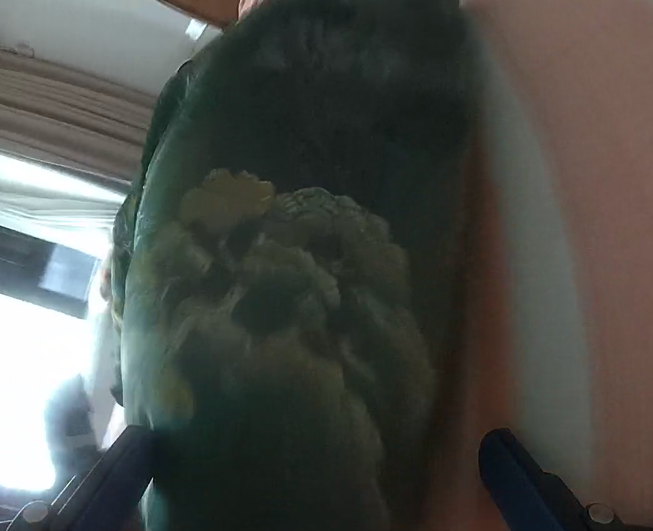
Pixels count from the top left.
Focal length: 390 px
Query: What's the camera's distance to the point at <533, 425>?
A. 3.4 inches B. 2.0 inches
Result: A. 3.4 inches
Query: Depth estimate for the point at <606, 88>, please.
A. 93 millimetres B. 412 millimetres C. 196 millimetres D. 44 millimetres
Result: A. 93 millimetres
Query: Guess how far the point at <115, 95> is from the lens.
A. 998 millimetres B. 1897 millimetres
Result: B. 1897 millimetres
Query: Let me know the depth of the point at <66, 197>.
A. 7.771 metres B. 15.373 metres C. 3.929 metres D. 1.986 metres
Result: D. 1.986 metres
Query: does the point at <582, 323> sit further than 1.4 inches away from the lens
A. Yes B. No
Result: A. Yes
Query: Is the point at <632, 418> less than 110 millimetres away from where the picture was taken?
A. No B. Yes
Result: B. Yes
